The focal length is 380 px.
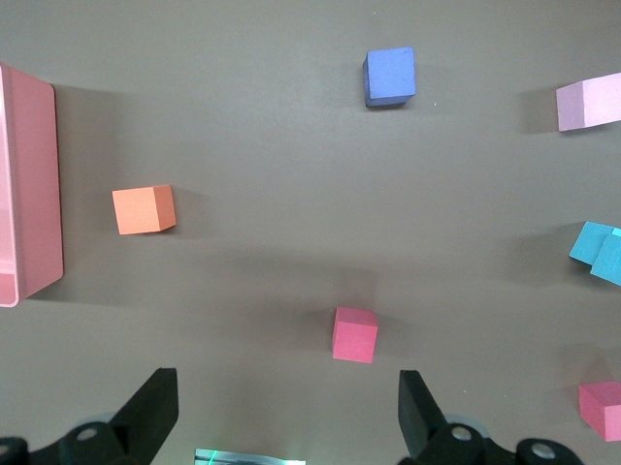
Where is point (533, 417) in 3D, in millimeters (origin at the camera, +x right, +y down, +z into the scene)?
(368, 303, 624)

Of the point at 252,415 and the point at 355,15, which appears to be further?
the point at 252,415

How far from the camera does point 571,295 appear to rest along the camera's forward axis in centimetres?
58.4

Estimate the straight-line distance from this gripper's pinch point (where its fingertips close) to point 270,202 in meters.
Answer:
0.430

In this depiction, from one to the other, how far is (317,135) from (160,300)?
366 mm

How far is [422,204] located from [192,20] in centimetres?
42.6

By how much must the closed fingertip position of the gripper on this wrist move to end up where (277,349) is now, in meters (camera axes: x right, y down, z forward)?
(-0.048, 0.124, 0.456)

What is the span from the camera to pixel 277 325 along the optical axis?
61.2 cm

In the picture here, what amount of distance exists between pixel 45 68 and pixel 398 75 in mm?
512

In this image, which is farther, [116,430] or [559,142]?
[559,142]

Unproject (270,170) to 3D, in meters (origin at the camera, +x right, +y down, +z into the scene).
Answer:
(-0.065, -0.099, 0.566)

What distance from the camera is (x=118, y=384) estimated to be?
643mm

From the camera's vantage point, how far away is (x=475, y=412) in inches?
24.66

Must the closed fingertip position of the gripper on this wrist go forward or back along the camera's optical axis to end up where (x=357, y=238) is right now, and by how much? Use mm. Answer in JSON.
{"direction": "forward", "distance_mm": 415}

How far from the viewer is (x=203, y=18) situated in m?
0.529

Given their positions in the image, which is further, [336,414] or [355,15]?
[336,414]

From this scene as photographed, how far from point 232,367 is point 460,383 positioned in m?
0.380

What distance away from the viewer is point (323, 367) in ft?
2.043

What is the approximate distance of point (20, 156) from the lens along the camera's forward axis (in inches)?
19.57

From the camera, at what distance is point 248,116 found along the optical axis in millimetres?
552

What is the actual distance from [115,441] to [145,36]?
58.7cm

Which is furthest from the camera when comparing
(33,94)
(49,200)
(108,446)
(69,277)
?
(69,277)

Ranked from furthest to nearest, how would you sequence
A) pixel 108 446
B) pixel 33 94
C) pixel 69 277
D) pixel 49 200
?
pixel 69 277 > pixel 49 200 > pixel 33 94 > pixel 108 446

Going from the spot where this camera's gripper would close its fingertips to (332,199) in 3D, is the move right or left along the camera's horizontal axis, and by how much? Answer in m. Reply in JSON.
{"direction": "right", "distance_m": 0.039}

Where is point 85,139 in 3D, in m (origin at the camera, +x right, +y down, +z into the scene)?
(-0.347, -0.148, 0.569)

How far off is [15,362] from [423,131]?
0.778m

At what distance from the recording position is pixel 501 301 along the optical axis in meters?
0.590
